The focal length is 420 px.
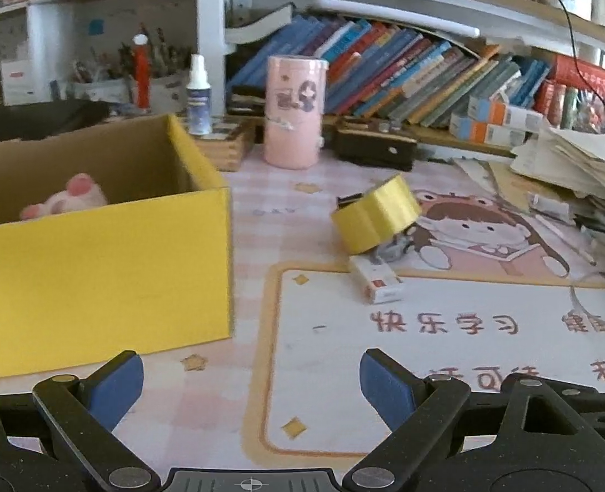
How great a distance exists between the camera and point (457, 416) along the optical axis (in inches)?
3.21

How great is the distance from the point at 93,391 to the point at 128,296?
15.3 cm

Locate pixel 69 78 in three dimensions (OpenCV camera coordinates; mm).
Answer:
(-522, -393, 787)

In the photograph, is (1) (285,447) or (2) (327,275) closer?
(1) (285,447)

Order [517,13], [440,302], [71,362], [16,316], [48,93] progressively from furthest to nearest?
[48,93]
[517,13]
[440,302]
[71,362]
[16,316]

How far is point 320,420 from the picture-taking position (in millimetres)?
238

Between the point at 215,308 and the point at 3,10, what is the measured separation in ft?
2.820

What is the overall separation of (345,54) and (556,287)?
53.1 cm

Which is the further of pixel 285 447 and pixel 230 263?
pixel 230 263

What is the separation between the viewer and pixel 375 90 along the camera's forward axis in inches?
28.68

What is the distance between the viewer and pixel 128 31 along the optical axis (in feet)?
2.802

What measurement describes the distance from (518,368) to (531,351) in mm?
29

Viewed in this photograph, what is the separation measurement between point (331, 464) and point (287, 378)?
0.231ft

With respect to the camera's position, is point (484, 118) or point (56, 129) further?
point (484, 118)

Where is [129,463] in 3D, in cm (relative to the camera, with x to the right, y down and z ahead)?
(-2.9, 3.7, 5.9)

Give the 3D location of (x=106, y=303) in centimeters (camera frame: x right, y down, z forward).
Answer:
(-12.0, 3.6, 23.3)

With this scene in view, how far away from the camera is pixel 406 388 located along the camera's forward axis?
0.106m

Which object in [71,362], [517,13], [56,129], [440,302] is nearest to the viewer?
[71,362]

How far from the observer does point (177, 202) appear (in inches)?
8.71

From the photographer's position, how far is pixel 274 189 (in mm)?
529

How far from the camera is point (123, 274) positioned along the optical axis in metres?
0.229

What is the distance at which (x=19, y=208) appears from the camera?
1.177 feet

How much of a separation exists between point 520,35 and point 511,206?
45.1cm
